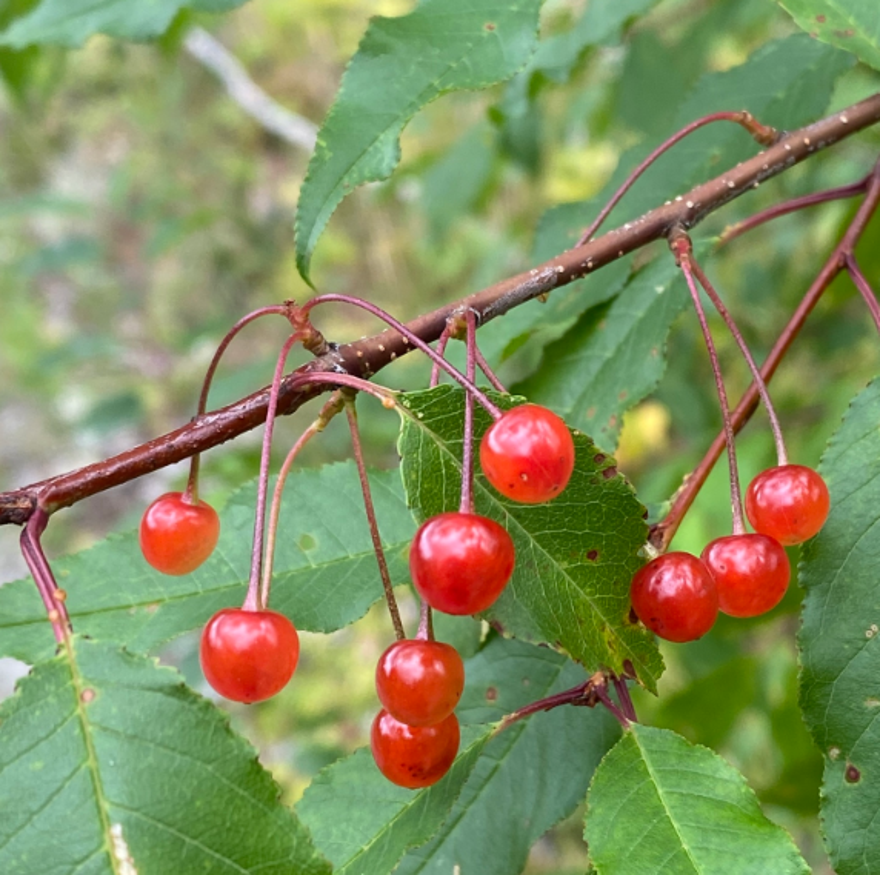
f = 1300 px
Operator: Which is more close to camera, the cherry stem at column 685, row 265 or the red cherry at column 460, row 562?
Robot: The red cherry
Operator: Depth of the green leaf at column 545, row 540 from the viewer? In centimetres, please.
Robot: 9.4 cm
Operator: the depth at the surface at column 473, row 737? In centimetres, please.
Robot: 10.5 cm
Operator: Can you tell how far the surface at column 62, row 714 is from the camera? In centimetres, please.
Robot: 8.7 cm
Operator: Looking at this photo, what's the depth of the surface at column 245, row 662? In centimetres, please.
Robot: 8.8 cm
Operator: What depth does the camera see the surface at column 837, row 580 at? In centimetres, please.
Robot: 10.0 cm
